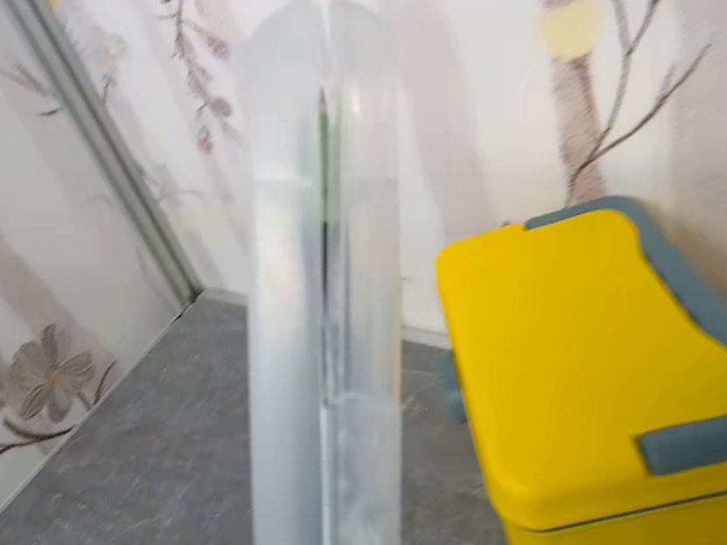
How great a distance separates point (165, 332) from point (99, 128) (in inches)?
10.48

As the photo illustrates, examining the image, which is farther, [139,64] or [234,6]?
[139,64]

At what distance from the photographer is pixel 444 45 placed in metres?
0.458

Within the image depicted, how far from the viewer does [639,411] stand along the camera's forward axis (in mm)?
323

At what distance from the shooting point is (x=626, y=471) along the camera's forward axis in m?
0.300

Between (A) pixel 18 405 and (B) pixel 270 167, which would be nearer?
(B) pixel 270 167

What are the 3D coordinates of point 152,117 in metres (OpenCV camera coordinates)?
(-0.248, -0.170, 0.668)

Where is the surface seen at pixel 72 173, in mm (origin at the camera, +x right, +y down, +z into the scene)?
(-361, -116, 699)

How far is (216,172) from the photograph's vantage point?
2.213 feet

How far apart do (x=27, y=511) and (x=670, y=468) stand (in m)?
0.621

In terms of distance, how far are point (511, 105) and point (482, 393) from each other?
0.719 feet

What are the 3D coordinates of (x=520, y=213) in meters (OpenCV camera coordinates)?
(0.131, -0.048, 0.513)

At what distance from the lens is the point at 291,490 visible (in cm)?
8.1

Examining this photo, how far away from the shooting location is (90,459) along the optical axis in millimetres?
647

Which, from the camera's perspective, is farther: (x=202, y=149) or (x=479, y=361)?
(x=202, y=149)

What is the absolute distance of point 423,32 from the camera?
460 mm

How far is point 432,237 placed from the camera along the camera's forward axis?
57.4 centimetres

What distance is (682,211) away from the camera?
1.466 ft

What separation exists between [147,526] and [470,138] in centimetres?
44.6

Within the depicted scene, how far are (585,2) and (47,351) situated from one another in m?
0.666

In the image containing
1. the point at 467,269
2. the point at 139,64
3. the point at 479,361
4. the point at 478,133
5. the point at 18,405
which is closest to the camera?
the point at 479,361

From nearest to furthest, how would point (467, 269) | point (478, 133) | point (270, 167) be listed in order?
point (270, 167), point (467, 269), point (478, 133)

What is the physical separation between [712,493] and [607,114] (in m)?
0.242
